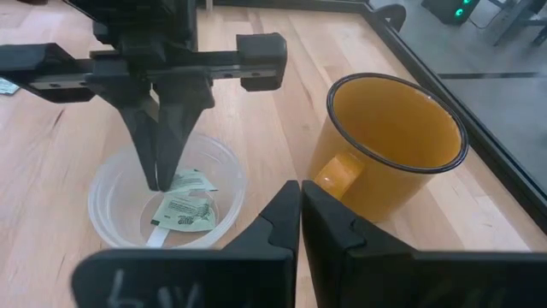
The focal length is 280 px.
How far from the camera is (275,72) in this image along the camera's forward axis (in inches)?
7.99

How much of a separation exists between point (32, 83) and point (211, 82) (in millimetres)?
117

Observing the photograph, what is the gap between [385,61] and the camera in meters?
0.465

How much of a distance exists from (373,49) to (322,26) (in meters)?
0.103

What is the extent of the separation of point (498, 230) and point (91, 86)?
37.7 cm

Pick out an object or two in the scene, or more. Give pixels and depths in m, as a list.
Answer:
- white-and-green Stevia packet (192, 181): 0.250 m

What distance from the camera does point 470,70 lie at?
2.428m

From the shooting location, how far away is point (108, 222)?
6.98 inches

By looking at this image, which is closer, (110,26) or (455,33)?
(110,26)

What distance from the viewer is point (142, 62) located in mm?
178

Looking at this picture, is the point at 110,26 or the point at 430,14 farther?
the point at 430,14

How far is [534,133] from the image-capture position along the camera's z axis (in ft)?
6.401

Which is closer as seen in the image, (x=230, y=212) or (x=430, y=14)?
(x=230, y=212)

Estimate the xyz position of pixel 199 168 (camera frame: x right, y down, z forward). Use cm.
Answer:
(-6.5, 1.3, 24.7)

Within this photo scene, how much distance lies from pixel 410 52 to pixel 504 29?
3.363m

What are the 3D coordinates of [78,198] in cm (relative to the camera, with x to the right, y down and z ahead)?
(-16.6, 3.8, 23.5)

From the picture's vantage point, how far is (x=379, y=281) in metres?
0.047

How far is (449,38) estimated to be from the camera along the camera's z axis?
2.799m
